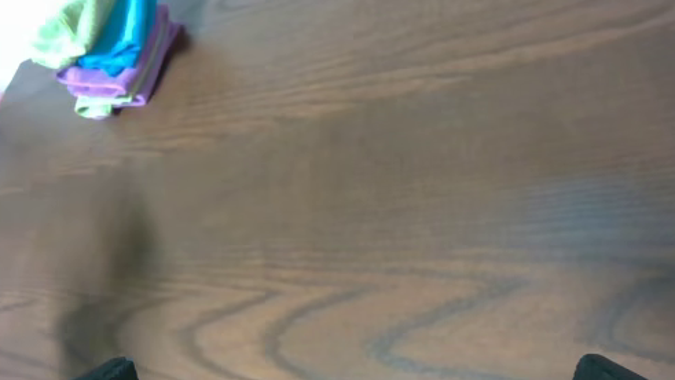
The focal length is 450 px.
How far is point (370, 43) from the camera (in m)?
0.45
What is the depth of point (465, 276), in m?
0.31
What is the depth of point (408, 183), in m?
0.36
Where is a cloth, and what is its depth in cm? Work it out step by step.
Location: (113, 55)
Edge pixels: (108, 19), (144, 41)
Span in pixels = √((144 - 108)² + (41 - 19)²) = 42 px
Physical span ≈ 5.0 cm
Depth = focal length · physical span / span in pixels = 450 · 5.0 / 42 = 53.6 cm
